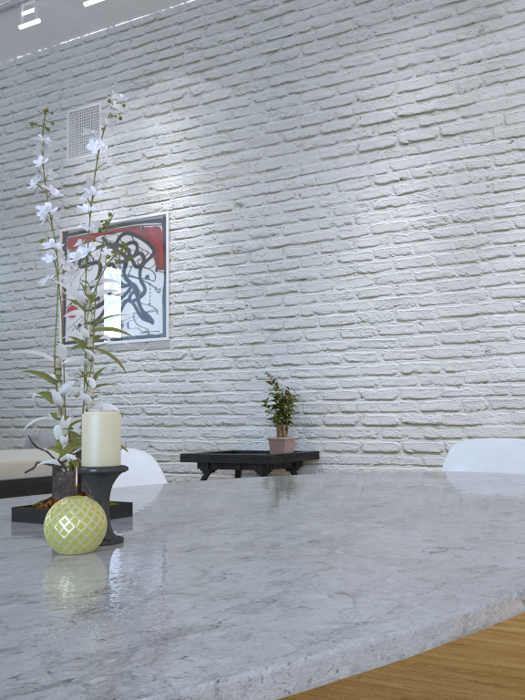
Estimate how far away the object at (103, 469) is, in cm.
91.0
